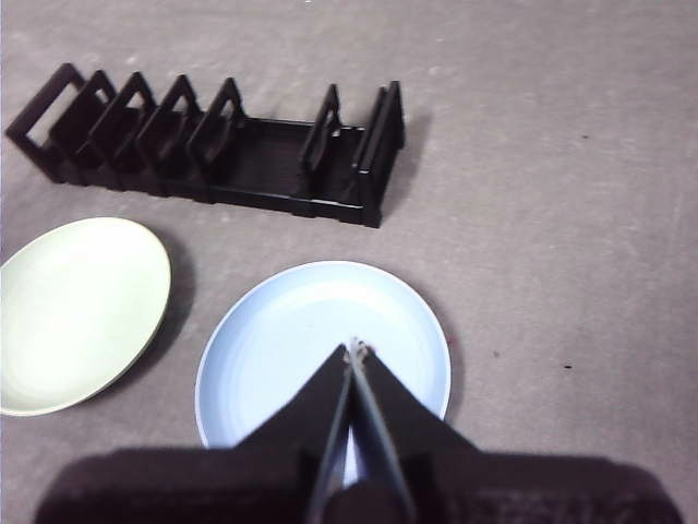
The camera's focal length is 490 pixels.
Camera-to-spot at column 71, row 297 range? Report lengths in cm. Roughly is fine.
Close to 48 cm.
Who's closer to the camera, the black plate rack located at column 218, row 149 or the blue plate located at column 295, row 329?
Going with the blue plate.
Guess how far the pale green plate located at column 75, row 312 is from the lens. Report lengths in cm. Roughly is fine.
48 cm or so.
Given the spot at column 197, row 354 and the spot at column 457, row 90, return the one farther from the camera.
The spot at column 457, row 90, it's more distant.
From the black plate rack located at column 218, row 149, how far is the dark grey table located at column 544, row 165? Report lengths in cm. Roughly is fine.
Around 34 cm, point to point.
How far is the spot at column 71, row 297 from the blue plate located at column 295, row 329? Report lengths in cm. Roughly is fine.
23 cm
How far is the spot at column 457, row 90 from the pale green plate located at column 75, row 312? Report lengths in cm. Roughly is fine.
About 46 cm, straight-line.
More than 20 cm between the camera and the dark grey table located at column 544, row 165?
Yes.
